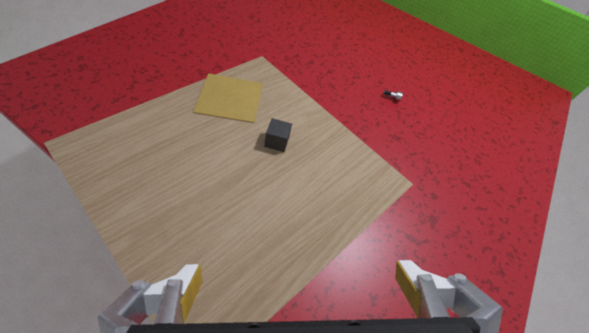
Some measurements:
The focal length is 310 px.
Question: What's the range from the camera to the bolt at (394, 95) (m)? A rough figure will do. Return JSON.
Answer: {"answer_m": 0.58}

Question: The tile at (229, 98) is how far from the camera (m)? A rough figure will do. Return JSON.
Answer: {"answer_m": 0.52}

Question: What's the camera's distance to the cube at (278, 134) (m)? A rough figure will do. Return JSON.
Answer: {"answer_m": 0.45}

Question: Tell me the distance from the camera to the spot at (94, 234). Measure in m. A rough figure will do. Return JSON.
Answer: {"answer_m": 1.02}

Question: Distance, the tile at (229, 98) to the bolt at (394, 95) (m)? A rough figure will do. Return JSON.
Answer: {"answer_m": 0.31}

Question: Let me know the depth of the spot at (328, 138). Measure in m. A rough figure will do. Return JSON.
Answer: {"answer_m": 0.51}

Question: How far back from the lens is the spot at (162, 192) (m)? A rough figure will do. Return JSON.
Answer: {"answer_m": 0.41}

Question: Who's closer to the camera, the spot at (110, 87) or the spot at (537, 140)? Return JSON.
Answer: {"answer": "spot at (110, 87)"}

